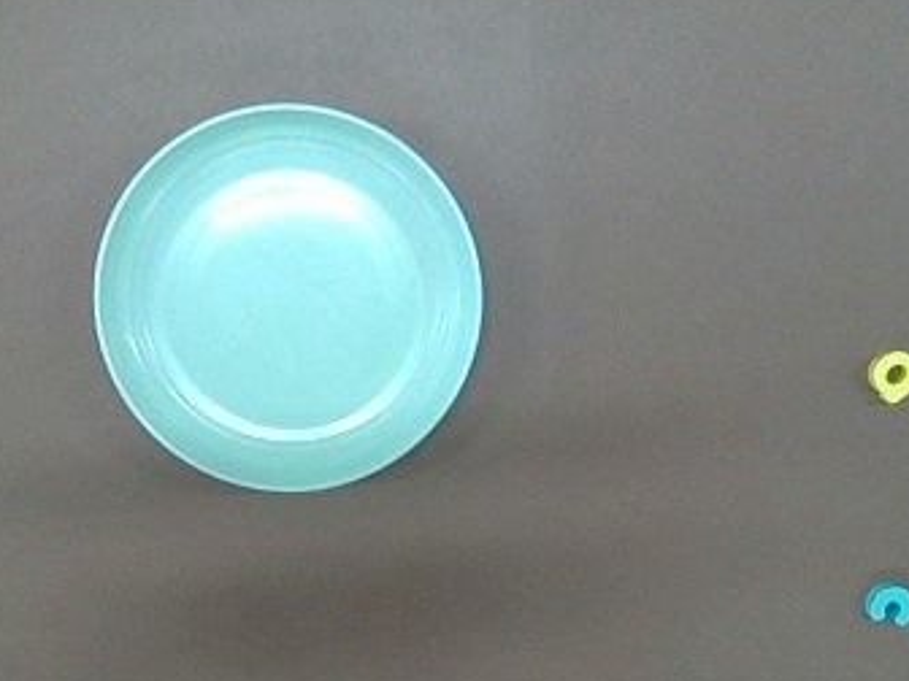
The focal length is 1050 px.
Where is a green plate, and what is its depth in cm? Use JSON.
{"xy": [288, 293], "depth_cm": 55.1}
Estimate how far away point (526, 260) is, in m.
0.554
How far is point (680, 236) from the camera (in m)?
0.552
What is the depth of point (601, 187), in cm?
54.8
